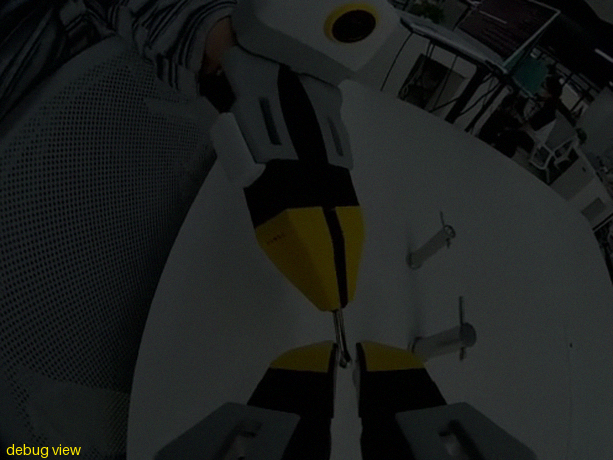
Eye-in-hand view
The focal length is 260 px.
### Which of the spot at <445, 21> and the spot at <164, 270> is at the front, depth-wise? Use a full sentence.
When the spot at <445, 21> and the spot at <164, 270> are compared by distance to the camera, the closer is the spot at <164, 270>.

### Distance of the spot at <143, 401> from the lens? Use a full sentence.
The spot at <143, 401> appears at a camera distance of 13.4 cm.

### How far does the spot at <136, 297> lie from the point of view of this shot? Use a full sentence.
The camera sees the spot at <136, 297> at a depth of 19.7 cm.

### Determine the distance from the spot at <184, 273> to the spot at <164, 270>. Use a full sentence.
The actual distance between the spot at <184, 273> and the spot at <164, 270> is close to 1.8 cm.

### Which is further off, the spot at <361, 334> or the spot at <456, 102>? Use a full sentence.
Of the two, the spot at <361, 334> and the spot at <456, 102>, the farther is the spot at <456, 102>.

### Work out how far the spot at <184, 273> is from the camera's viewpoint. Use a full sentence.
In camera coordinates, the spot at <184, 273> has a depth of 19.7 cm.

